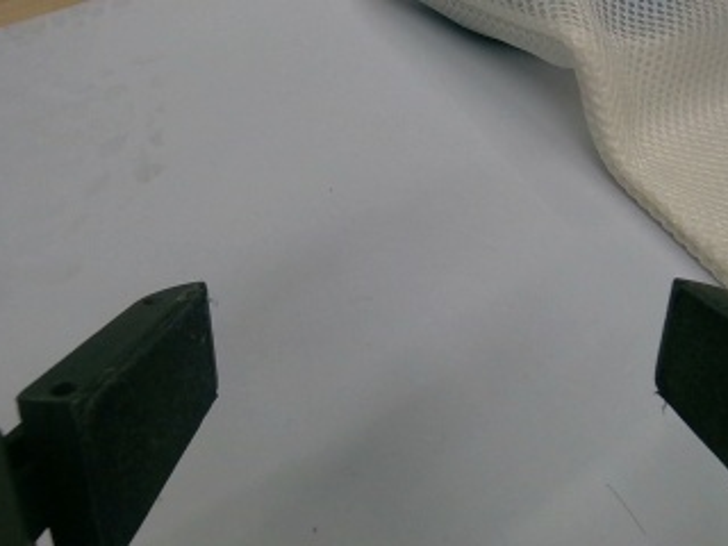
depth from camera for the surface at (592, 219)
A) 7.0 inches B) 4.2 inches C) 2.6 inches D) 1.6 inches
A) 7.0 inches
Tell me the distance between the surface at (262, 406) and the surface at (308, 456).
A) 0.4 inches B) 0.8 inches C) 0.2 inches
B) 0.8 inches
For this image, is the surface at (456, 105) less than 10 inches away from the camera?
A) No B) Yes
B) Yes
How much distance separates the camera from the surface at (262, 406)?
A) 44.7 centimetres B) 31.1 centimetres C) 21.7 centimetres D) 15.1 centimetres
D) 15.1 centimetres
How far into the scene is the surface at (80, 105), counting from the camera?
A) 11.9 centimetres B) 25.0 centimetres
B) 25.0 centimetres
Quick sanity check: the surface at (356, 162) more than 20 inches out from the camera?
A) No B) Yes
A) No
